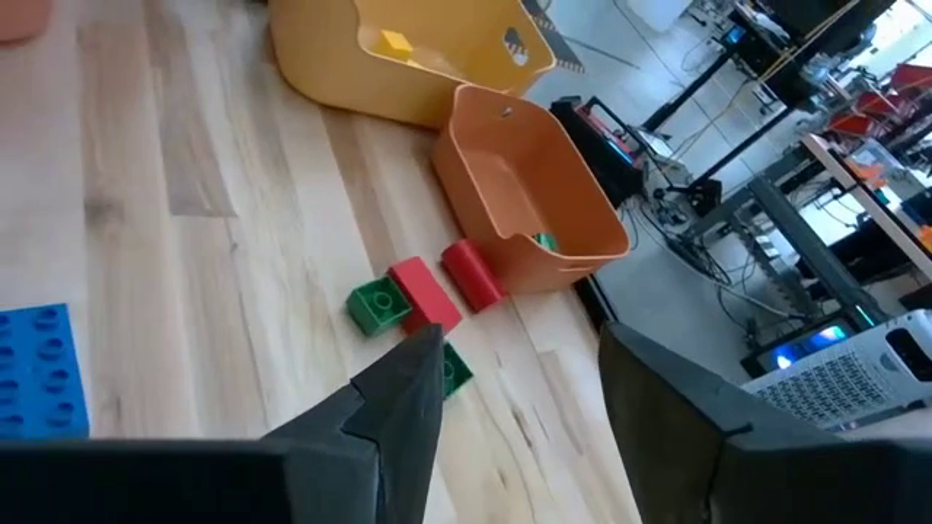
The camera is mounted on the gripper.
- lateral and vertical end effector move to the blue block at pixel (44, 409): 19.8 cm left / 7.5 cm down
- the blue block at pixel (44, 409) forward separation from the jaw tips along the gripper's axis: 7.1 cm
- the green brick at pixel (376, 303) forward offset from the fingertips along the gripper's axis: 20.1 cm
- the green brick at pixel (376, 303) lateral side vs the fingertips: left
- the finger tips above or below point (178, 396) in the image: above
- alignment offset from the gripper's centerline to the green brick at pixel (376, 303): 7.9 cm left / 8.5 cm down
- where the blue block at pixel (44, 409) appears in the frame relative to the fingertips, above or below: below
